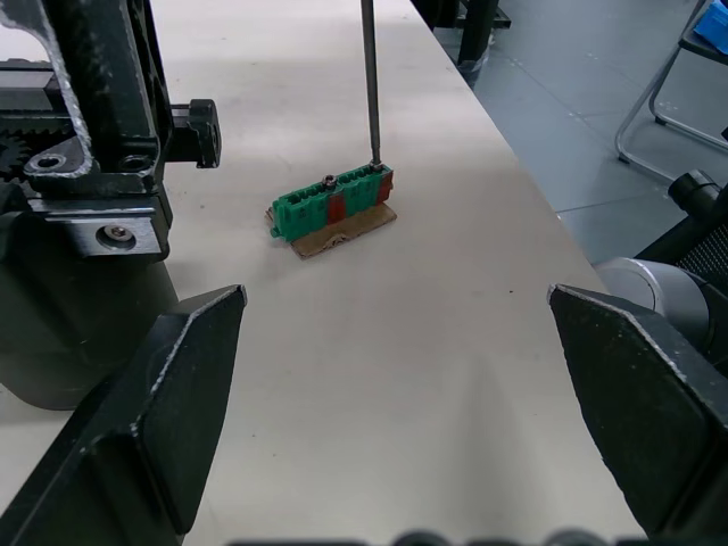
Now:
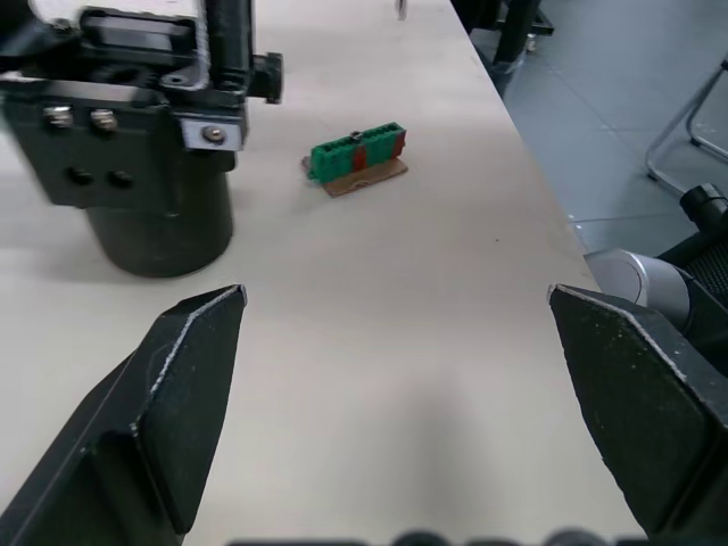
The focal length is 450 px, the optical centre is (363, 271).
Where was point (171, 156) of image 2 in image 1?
[56, 274]
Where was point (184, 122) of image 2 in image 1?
[71, 223]
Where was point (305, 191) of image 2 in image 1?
[270, 252]
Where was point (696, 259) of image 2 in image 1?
[692, 250]
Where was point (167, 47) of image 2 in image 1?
[47, 106]
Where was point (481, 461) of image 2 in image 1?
out of view
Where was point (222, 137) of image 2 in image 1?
[130, 236]
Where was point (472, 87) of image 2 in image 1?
[452, 99]
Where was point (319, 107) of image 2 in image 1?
[278, 143]
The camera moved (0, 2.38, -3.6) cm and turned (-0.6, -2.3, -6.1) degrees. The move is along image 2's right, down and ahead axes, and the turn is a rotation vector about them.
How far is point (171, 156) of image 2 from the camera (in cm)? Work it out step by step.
Match in image 1: (56, 274)
Lens distortion: small
Corrected for the turn = (56, 274) rotated by (0.6, 2.3, 6.1) degrees = (83, 238)
Shift in x = 83 − 171 = -88 px
Pixels from centre = 83 − 363 = -280 px
Depth = (focal length × move right − pixels from centre × move ahead) / shift = (450 × 0 − (-280) × (-3.6)) / (-88) = (0 − 1008) / (-88) = -1008 / (-88) = 11.5 cm
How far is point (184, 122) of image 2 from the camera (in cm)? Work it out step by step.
Match in image 1: (71, 223)
Lens distortion: small
Corrected for the turn = (71, 223) rotated by (0.6, 2.3, 6.1) degrees = (102, 190)
Shift in x = 102 − 184 = -82 px
Pixels from centre = 102 − 363 = -261 px
Depth = (focal length × move right − pixels from centre × move ahead) / shift = (450 × 0 − (-261) × (-3.6)) / (-82) = (0 − 939.6) / (-82) = -939.6 / (-82) = 11.5 cm
